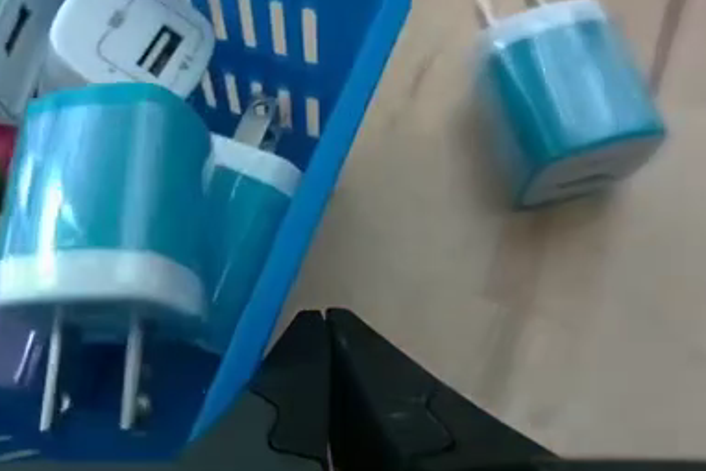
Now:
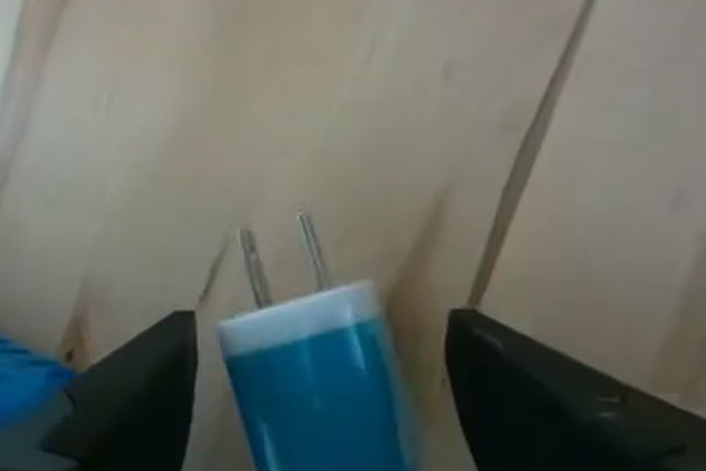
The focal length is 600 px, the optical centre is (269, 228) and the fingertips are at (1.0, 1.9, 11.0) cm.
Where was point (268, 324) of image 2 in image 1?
[511, 27]
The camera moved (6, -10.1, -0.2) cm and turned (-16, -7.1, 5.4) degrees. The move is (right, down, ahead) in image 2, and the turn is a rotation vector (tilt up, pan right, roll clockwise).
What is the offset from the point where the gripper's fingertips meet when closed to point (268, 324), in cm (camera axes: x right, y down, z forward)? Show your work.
Same point in image 1: (511, 27)
Lens distortion: small
Without the rotation = (511, 27) rotated by (16, 7.1, -5.4) degrees = (618, -240)
Parallax in y = -240 - 324 = -564 px
Pixels from centre = -240 - 228 = -468 px
Depth = (focal length * move down - pixels from centre * move ahead) / parallax = (600 * (-10.1) - (-468) * (-0.2)) / (-564) = (-6060 - 93.6) / (-564) = -6153.6 / (-564) = 10.9 cm
Right of the camera = (x - centre x) * depth / focal length = (268 - 269) * 10.9 / 600 = 0.0 cm
Down from the camera = (y - centre y) * depth / focal length = (324 - 228) * 10.9 / 600 = 1.7 cm
From the fingertips = (right, down, depth) - fingertips = (0.0, 1.7, 10.9) - (1.0, 1.9, 11.0) = (-1.0, -0.2, -0.1) cm
If I closed now, would that point be between the fingertips? yes
